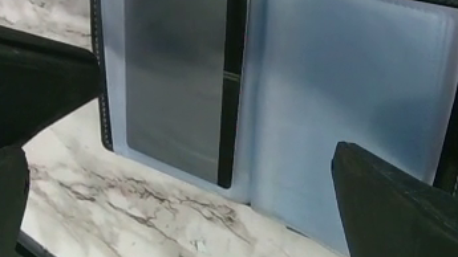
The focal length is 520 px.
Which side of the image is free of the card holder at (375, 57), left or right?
Left

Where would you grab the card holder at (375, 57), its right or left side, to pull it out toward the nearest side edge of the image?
Right

